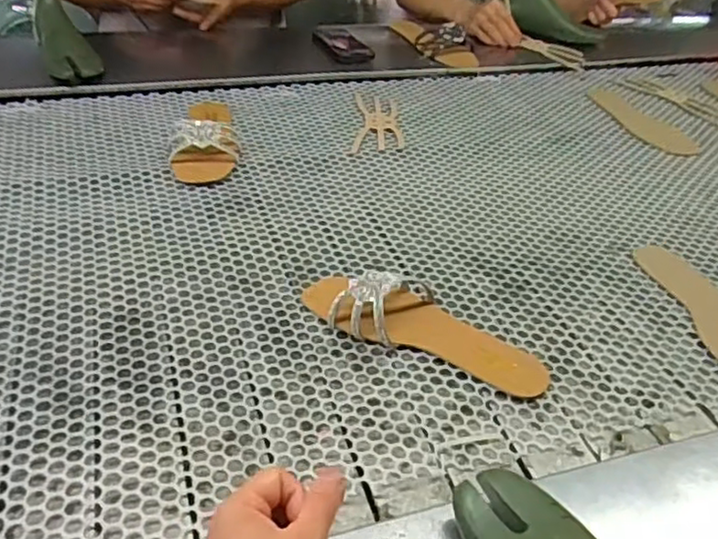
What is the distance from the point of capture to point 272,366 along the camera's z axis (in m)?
0.607

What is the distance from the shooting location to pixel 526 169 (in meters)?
0.967

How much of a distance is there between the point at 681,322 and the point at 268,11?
1.145m

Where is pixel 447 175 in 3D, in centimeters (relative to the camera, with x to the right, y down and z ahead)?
(12.5, -13.3, 92.7)

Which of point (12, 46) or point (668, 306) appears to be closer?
point (668, 306)

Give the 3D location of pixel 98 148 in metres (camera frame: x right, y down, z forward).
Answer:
(-0.363, -0.169, 0.911)

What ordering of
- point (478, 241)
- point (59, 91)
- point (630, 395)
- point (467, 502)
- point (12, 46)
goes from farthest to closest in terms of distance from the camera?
1. point (12, 46)
2. point (59, 91)
3. point (478, 241)
4. point (630, 395)
5. point (467, 502)

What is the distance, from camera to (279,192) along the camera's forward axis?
85.1 cm

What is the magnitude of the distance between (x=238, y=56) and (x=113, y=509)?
117.7 cm

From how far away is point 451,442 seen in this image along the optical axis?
0.549 meters

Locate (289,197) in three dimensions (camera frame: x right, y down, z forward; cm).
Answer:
(-8.9, -9.3, 84.3)

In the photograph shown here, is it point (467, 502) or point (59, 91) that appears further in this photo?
point (59, 91)

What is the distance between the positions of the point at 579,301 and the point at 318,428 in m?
0.337

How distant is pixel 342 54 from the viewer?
3.875 ft

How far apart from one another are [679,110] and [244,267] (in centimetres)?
88.4

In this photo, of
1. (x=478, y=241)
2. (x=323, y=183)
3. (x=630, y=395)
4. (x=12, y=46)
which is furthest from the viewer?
(x=12, y=46)

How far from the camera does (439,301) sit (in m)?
0.697

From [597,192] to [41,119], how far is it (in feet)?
2.664

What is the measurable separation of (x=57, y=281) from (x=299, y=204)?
0.298 meters

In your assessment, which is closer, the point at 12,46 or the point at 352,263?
the point at 352,263

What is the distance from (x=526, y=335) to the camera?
665 millimetres

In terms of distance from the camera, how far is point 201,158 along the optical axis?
2.847 ft

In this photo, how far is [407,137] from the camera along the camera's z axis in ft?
3.287
